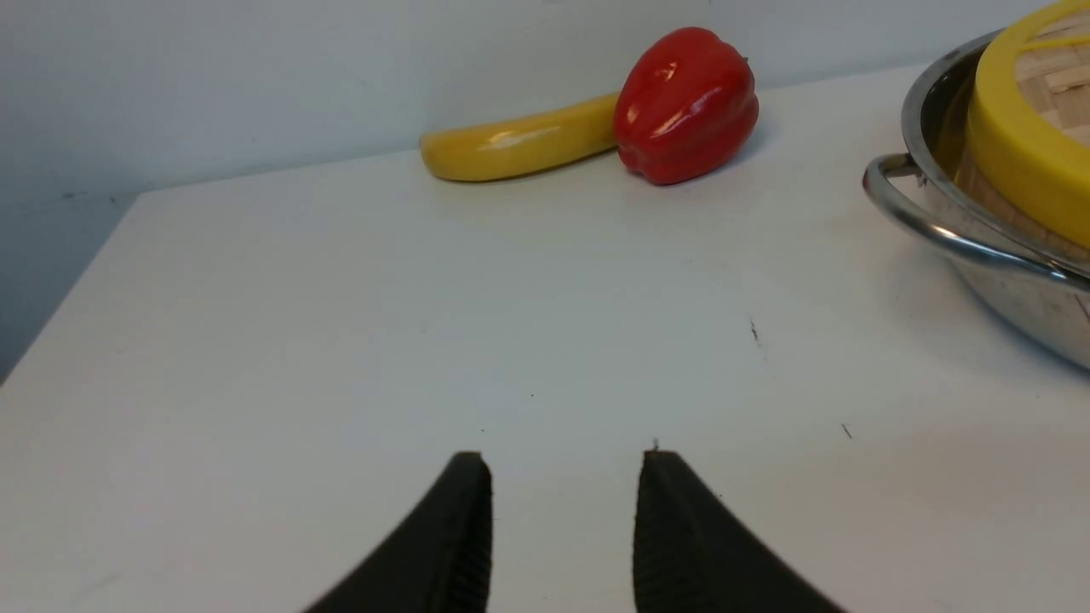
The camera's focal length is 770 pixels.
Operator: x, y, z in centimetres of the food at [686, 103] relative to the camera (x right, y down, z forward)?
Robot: 7.7, -12.0, 43.3
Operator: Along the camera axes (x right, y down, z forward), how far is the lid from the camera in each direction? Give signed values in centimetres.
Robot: 18.0, -7.0, 29.1
